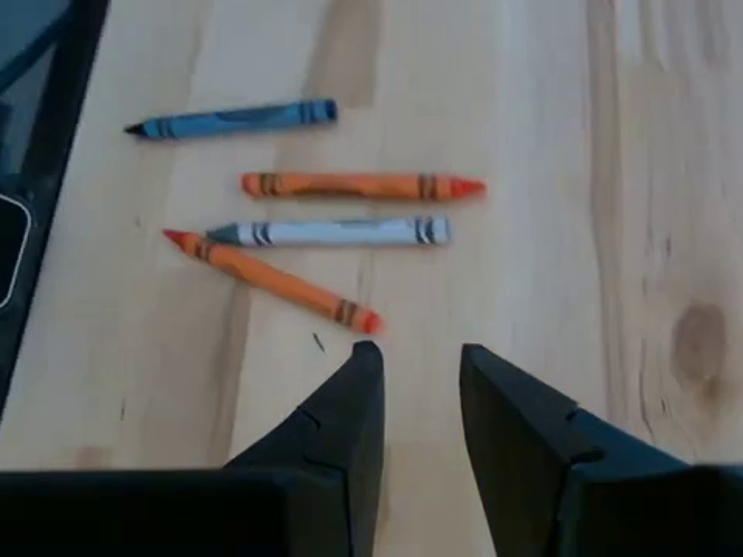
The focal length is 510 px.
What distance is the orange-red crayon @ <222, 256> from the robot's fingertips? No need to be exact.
Around 11 cm to the orange-red crayon @ <222, 256>.
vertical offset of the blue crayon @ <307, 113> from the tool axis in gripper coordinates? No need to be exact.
Move the gripper 5 cm up.
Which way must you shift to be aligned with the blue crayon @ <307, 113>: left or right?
Left, judging by the image.
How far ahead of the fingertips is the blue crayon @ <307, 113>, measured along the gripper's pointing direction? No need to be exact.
Approximately 11 cm.
